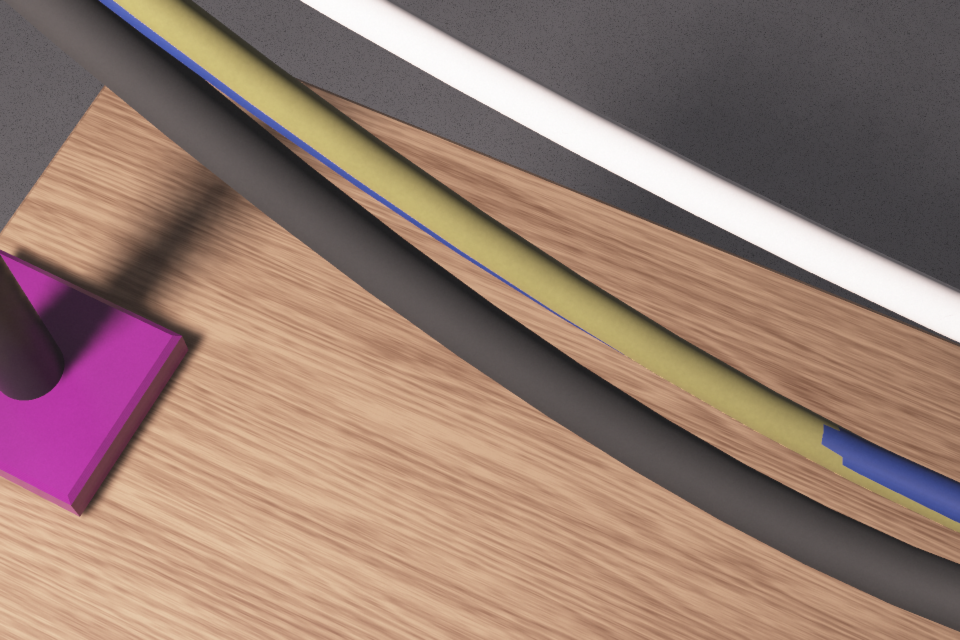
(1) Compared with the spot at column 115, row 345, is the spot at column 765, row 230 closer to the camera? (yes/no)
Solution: yes
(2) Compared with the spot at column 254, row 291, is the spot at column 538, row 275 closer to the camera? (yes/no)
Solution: yes
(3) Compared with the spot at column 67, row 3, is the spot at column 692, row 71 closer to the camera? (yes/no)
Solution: no
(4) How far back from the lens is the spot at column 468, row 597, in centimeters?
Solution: 46.5 centimetres
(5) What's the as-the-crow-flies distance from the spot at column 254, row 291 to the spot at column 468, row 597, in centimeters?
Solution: 12.9 centimetres
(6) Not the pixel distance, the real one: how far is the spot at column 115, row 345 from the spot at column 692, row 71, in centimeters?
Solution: 116.6 centimetres
